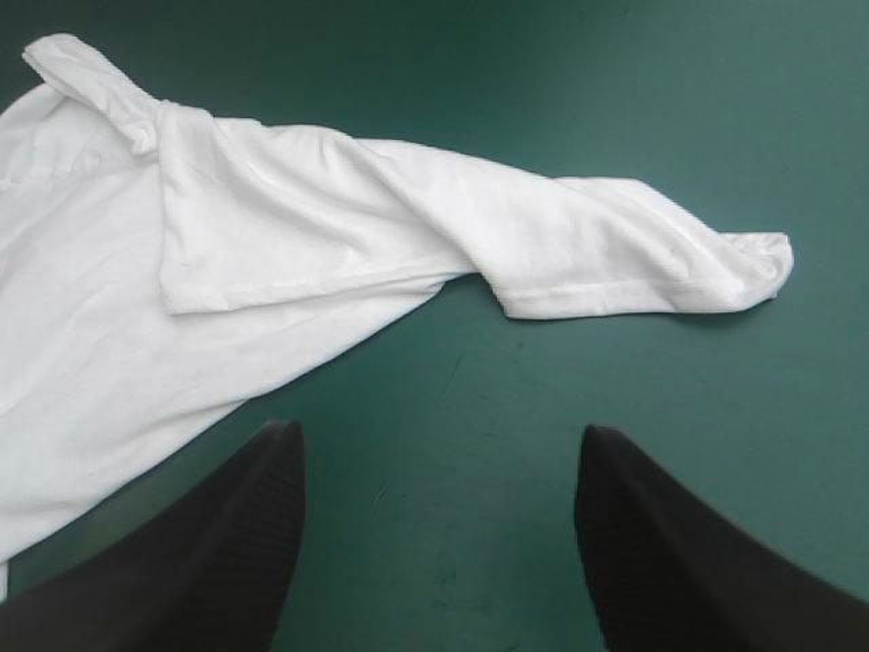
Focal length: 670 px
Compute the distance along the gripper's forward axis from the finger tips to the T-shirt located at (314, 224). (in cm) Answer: ~30.7 centimeters.
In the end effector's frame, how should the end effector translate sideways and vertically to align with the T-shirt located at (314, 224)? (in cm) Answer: Left by 7.7 centimeters, then down by 3.5 centimeters.
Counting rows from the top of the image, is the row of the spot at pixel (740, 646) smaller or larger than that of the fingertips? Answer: Larger.
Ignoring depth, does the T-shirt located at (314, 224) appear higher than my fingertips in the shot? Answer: Yes.
